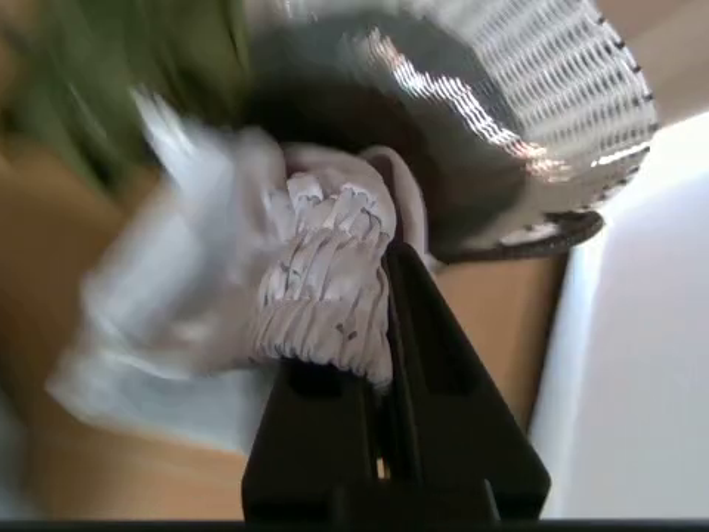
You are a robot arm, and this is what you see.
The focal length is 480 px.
the spot at 507,155 to the spot at 640,43 dist (centimeters): 31
nearer item, the spot at 79,71 vs the spot at 640,43: spot at 79,71
the spot at 507,155 camera range (centimeters): 69
the spot at 625,359 depth (centimeters): 85
range the spot at 79,71 to the spot at 625,359 (centimeters): 89
closer: the spot at 662,494 or the spot at 559,420: spot at 662,494
the spot at 110,449 camera range (centimeters): 66
